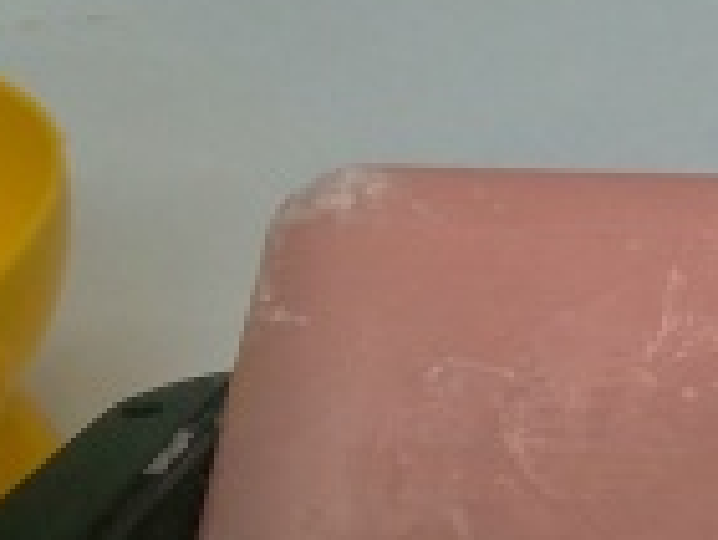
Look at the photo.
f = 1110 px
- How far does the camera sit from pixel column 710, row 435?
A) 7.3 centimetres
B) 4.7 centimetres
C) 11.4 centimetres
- A
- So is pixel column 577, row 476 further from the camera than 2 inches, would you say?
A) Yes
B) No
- A
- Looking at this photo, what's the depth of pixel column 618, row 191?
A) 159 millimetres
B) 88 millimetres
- B
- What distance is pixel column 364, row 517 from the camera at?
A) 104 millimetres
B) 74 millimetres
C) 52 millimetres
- B
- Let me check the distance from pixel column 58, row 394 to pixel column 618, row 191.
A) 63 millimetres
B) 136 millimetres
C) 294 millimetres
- B
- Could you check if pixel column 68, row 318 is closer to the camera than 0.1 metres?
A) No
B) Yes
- A
